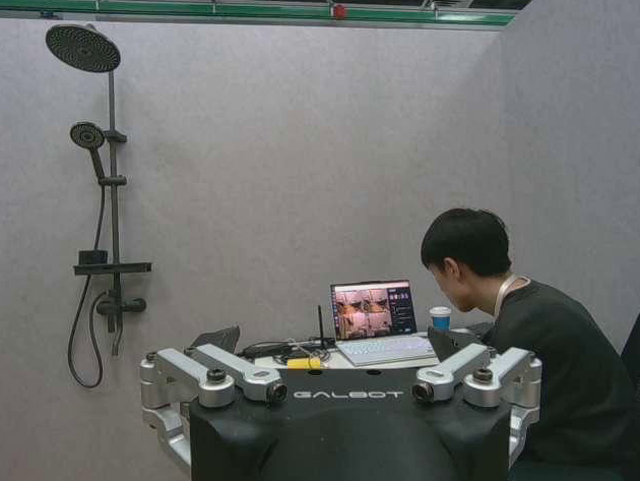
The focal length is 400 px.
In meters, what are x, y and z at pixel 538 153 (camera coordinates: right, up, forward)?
(0.954, 0.381, 1.732)

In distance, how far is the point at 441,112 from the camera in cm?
191.6

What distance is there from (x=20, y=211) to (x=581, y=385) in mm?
2022

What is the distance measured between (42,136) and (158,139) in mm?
479

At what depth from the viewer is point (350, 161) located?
6.058 feet

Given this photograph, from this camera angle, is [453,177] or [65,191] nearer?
[65,191]

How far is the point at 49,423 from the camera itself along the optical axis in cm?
162.4

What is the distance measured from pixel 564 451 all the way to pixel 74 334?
1749mm

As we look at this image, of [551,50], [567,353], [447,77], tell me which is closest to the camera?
[567,353]

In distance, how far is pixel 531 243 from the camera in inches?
71.00

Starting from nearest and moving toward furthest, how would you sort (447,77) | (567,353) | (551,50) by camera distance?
(567,353) → (551,50) → (447,77)

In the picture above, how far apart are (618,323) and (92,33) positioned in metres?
2.031

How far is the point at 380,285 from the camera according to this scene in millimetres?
1661

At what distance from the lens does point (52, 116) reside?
1.673m

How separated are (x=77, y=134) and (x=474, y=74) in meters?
1.785

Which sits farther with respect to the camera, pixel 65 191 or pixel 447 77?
pixel 447 77

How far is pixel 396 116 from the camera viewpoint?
188.4cm

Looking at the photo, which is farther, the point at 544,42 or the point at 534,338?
the point at 544,42

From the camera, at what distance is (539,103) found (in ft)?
5.613

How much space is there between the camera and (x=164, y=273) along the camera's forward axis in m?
1.713

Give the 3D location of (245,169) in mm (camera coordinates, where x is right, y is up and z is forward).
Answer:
(-333, 318, 1778)

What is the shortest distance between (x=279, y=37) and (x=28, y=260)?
1462 millimetres

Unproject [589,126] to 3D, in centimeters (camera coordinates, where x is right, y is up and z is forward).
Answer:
(99.3, 41.9, 146.4)
